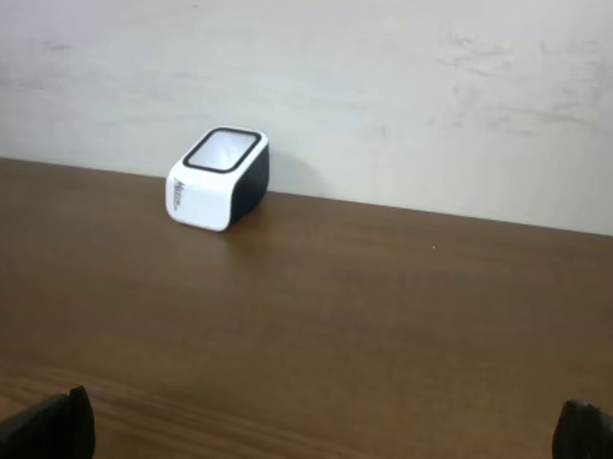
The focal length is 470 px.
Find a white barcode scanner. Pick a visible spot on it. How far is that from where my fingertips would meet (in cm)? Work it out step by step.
Where the fingertips would meet: at (310, 425), depth: about 9.5 cm
White barcode scanner: at (218, 177), depth: about 52.7 cm
Forward = object depth - fingertip depth = 52.7 - 9.5 = 43.2 cm
Right of the fingertips: about -10.5 cm
Down from the fingertips: about -12.0 cm
Straight-line distance = sqrt(forward^2 + right^2 + down^2) = sqrt(43.2^2 + (-10.5)^2 + (-12.0)^2) = 46.0 cm
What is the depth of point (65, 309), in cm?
41.0
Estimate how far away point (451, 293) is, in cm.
45.4
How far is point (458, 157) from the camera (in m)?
0.576
